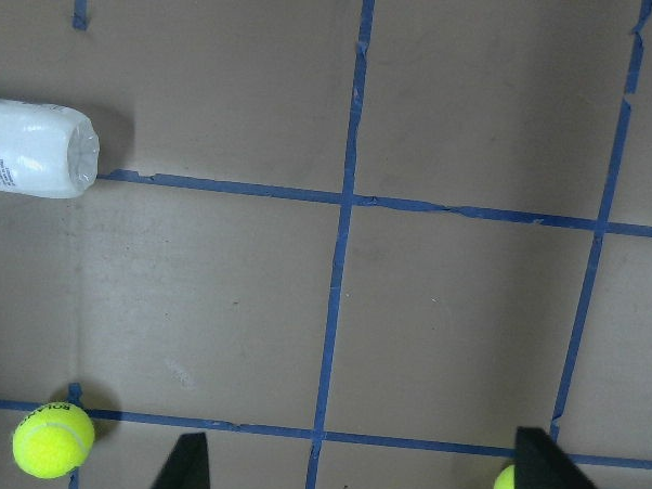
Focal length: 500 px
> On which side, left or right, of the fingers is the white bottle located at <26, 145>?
Left.
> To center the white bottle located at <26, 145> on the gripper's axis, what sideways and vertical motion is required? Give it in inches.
Left by 9.3in, up by 4.9in.
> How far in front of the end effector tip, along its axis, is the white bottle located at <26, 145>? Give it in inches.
9.1in.
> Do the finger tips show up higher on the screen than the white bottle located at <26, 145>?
No.
